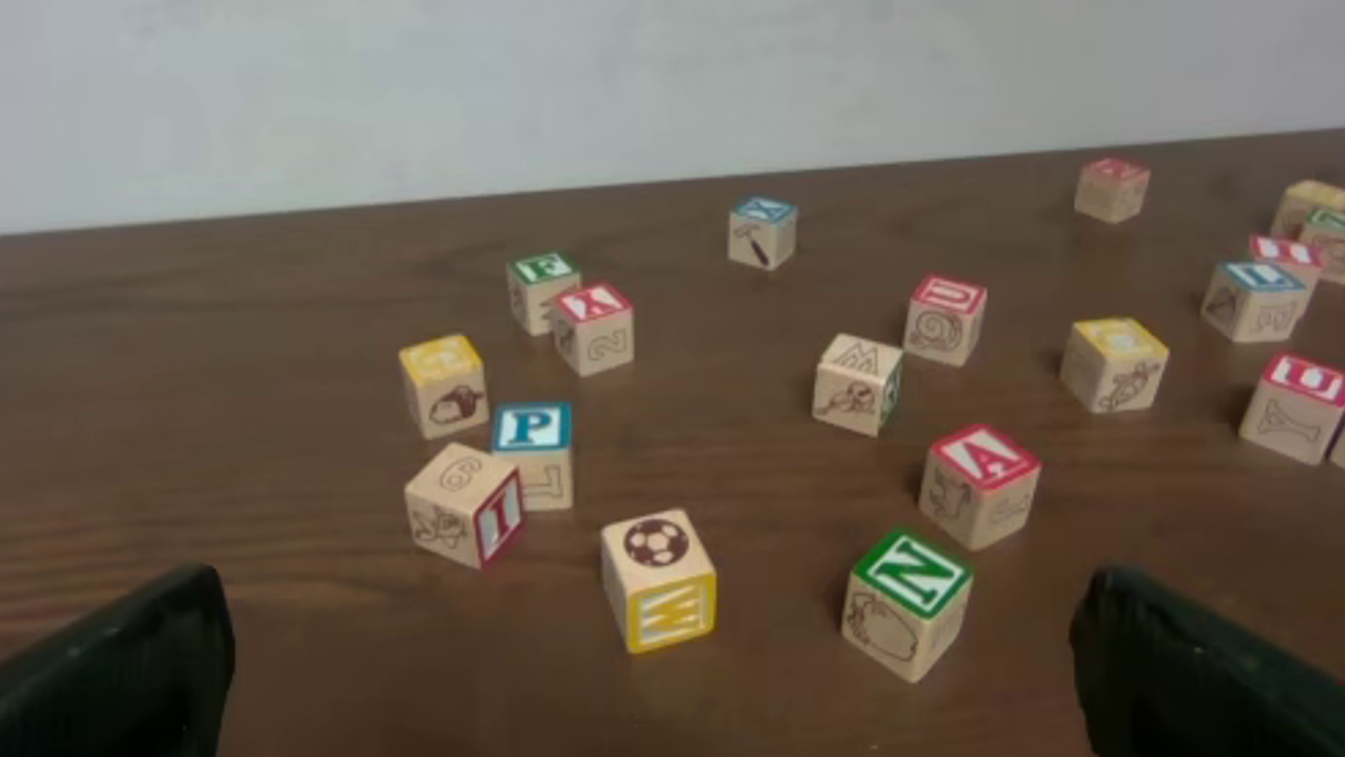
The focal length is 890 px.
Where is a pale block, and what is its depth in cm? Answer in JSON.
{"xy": [463, 493], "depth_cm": 31.5}
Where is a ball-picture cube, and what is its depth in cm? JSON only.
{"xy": [1288, 424], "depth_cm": 36.2}
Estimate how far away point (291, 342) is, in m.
0.461
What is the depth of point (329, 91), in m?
0.570
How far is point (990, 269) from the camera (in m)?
0.511
